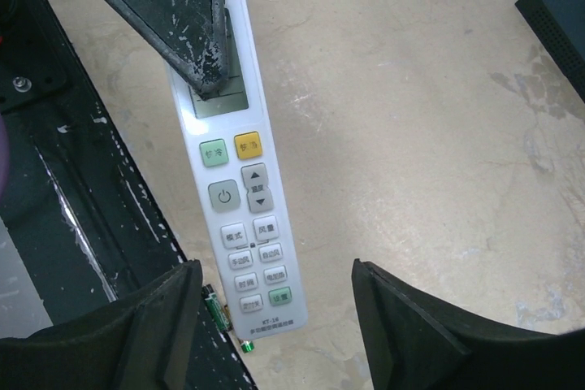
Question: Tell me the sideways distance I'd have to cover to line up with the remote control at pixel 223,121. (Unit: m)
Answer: I'd say 0.021 m to the left.

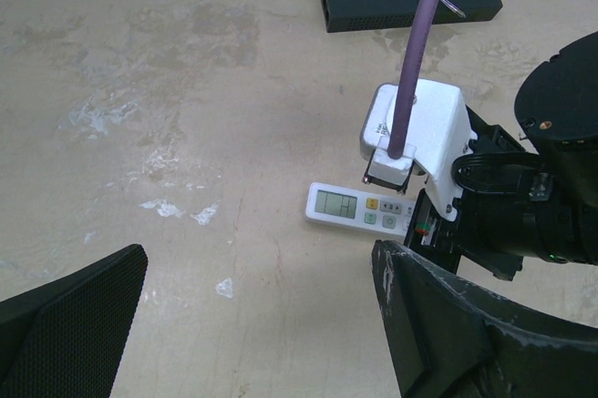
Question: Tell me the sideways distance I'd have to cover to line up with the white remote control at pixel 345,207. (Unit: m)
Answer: I'd say 0.064 m to the right.

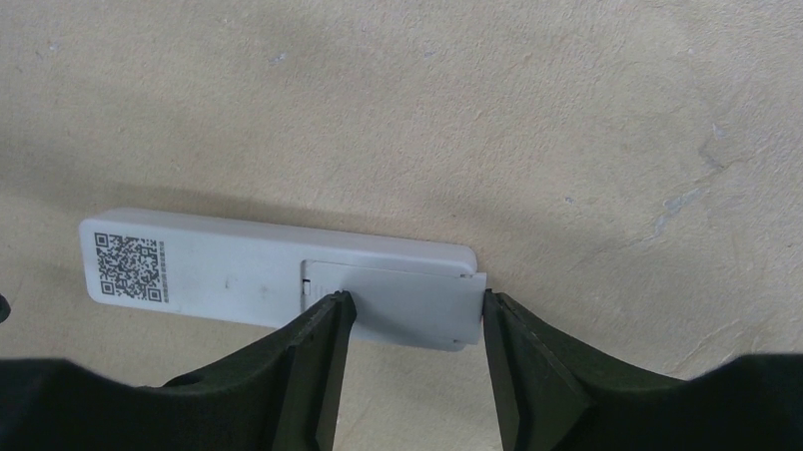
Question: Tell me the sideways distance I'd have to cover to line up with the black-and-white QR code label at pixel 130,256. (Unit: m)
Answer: I'd say 0.107 m to the left.

